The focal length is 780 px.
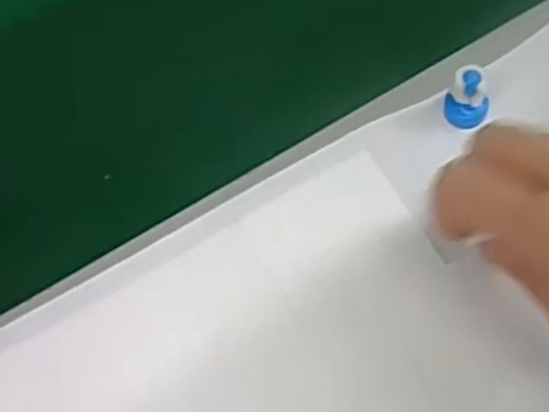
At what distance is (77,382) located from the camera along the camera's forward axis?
0.988 ft

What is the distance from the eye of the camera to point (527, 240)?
0.221 metres

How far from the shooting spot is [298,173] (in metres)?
0.318

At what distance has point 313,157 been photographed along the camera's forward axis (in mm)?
323

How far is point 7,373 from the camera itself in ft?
1.008

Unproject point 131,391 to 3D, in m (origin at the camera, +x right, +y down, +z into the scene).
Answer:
(-0.054, 0.071, 0.295)

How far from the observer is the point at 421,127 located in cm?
32.7

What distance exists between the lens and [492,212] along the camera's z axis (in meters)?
0.226

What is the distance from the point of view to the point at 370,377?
0.283 meters

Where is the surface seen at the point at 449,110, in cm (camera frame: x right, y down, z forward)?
(7.5, -4.0, 32.7)

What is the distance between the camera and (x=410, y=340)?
283mm

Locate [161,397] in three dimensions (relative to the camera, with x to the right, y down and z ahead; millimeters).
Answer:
(-42, 72, 292)
